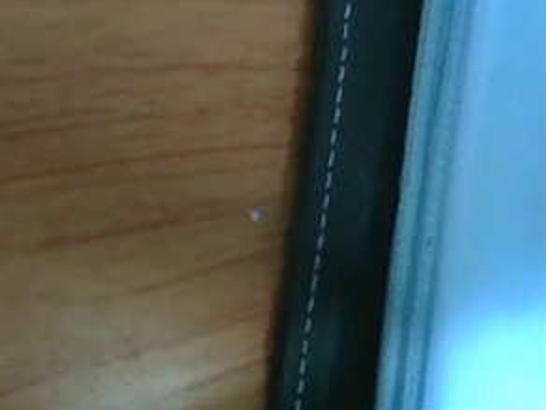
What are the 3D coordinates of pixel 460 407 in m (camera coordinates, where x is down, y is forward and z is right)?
(0.031, 0.109, 0.029)

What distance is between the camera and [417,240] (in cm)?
10.6

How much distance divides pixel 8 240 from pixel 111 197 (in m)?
0.013

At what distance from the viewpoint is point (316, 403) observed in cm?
10.5

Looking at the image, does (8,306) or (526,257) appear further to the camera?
(526,257)

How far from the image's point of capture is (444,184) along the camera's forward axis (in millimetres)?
107

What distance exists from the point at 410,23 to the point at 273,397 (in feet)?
0.191

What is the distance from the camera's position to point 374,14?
0.349ft

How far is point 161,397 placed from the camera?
96mm

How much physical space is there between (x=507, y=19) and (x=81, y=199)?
0.221 feet

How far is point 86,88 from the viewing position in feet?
0.293

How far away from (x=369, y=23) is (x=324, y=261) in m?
0.035

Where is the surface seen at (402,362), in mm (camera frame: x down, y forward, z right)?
(23, 105, 19)

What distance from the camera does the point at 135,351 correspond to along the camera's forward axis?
0.307 ft

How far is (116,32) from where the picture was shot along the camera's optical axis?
0.091 m

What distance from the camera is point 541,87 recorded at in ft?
0.378

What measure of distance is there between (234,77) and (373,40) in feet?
0.071

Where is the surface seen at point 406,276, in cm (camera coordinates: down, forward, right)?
(1.0, 10.5, 2.0)
